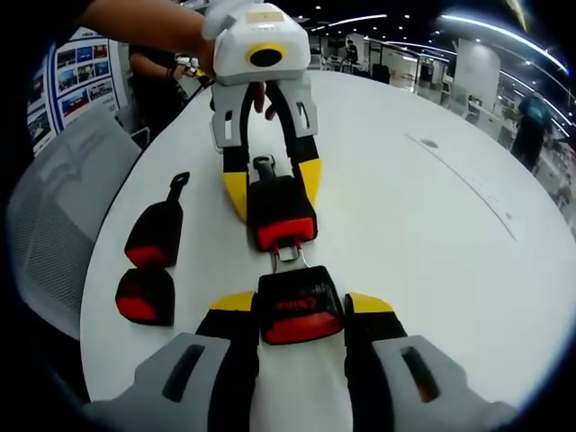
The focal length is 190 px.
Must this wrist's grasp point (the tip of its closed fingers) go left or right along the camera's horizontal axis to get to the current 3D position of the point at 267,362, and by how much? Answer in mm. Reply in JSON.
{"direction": "left", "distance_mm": 21}

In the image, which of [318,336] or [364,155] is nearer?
[318,336]

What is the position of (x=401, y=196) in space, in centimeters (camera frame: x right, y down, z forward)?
(13.2, -2.1, 20.4)

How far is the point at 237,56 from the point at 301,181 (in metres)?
0.123

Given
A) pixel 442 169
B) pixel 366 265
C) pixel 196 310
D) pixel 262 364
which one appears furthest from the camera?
pixel 442 169

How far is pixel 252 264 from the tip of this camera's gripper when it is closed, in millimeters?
50

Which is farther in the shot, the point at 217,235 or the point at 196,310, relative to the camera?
the point at 217,235

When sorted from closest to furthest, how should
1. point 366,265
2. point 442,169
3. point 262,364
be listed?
point 262,364, point 366,265, point 442,169

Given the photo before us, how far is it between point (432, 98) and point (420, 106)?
4524 mm

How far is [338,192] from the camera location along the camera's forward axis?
20.9cm

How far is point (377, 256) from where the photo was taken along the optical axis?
0.494ft

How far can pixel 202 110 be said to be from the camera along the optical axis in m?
0.530

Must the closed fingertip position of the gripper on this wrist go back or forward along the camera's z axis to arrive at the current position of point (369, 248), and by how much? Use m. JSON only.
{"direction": "forward", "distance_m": 0.031}

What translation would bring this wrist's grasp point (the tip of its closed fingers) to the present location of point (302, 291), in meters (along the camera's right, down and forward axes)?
(0.002, -0.014, -0.016)

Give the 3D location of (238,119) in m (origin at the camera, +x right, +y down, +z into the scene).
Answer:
(-0.047, -0.081, 0.144)

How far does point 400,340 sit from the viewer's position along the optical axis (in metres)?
0.053

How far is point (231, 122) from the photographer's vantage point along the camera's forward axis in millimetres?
142

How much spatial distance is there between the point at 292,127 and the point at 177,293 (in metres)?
0.177

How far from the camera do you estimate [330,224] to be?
0.177 m

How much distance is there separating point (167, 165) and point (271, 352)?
332mm

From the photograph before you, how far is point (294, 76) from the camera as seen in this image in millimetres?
132

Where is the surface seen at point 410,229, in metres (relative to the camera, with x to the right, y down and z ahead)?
(0.121, 0.016, 0.170)

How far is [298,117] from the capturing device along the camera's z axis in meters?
0.155

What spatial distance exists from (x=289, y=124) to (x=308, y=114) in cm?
2.0

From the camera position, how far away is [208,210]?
0.195 meters

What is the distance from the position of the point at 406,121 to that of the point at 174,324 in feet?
1.828
